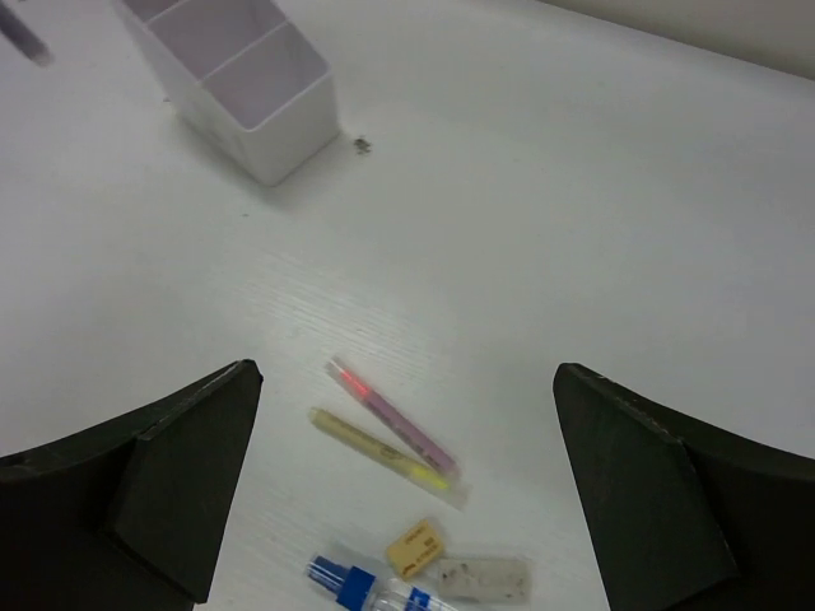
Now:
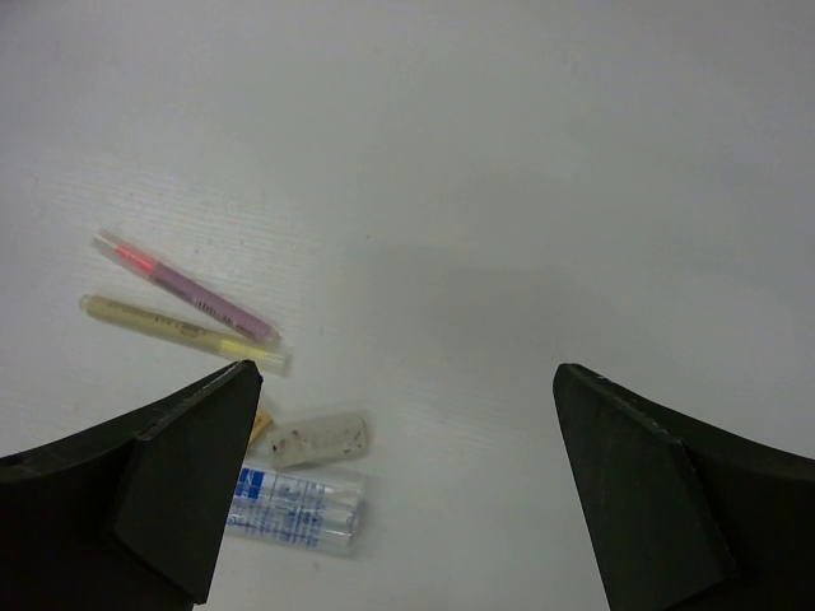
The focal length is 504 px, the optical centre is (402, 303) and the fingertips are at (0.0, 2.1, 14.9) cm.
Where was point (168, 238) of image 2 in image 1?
[382, 370]
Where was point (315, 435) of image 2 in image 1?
[481, 573]
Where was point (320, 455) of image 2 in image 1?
[484, 593]
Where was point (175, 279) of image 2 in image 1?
[382, 405]
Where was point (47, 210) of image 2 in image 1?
[297, 334]
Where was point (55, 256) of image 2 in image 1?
[296, 371]
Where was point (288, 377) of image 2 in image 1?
[463, 511]
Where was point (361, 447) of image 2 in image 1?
[522, 595]
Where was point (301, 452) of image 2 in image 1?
[467, 586]
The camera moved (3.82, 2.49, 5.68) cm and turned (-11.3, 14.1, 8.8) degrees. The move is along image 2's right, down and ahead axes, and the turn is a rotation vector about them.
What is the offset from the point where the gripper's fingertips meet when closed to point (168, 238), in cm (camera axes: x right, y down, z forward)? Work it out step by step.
Same point in image 1: (382, 370)
Lens distortion: small
Without the rotation = (382, 370) rotated by (11.3, -14.1, -8.8) degrees = (258, 283)
Parallax in x = 258 - 168 = 90 px
Pixels from centre = 258 - 402 = -144 px
Depth = (focal length * move right - pixels from centre * move ahead) / parallax = (504 * 3.82 - (-144) * 5.68) / 90 = (1925.28 - (-817.92)) / 90 = 2743.2 / 90 = 30.5 cm
Right of the camera ~ -14.4 cm
Down from the camera ~ -4.0 cm
From the fingertips = (right, down, depth) - fingertips = (-14.4, -4.0, 30.5) - (0.0, 2.1, 14.9) = (-14.4, -6.1, 15.6) cm
Between the fingers? no
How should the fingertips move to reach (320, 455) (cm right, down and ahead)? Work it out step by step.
Same point in image 1: (484, 593)
Lens distortion: small
Without the rotation = (484, 593) rotated by (11.3, -14.1, -8.8) degrees = (390, 464)
Parallax in x = 390 - 320 = 70 px
Pixels from centre = 390 - 402 = -12 px
Depth = (focal length * move right - pixels from centre * move ahead) / parallax = (504 * 3.82 - (-12) * 5.68) / 70 = (1925.28 - (-68.16)) / 70 = 1993.44 / 70 = 28.5 cm
Right of the camera = (x - centre x) * depth / focal length = (320 - 402) * 28.5 / 504 = -4.6 cm
Down from the camera = (y - centre y) * depth / focal length = (455 - 303) * 28.5 / 504 = 8.6 cm
From the fingertips = (right, down, depth) - fingertips = (-4.6, 8.6, 28.5) - (0.0, 2.1, 14.9) = (-4.6, 6.5, 13.6) cm
Between the fingers? no
